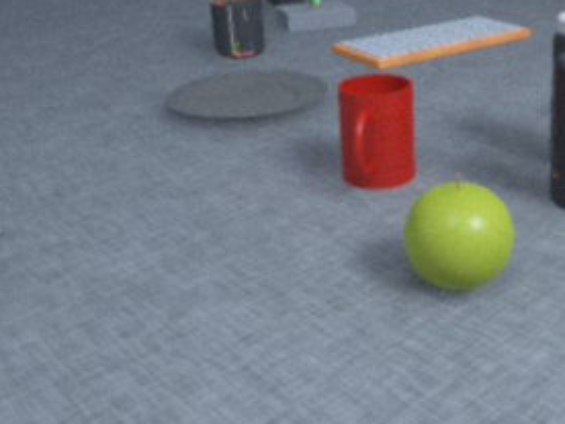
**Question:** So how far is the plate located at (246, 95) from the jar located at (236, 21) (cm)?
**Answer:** 20.6 centimetres.

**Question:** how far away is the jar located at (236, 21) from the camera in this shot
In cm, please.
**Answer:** 117.9 centimetres.

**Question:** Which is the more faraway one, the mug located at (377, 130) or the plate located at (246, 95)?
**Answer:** The plate.

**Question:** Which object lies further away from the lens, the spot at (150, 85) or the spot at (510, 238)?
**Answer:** The spot at (150, 85).

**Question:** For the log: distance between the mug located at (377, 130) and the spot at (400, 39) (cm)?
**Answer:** 52.1 centimetres.

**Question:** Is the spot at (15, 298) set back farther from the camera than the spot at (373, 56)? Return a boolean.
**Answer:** False

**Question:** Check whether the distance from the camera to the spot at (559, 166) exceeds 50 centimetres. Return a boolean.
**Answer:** True

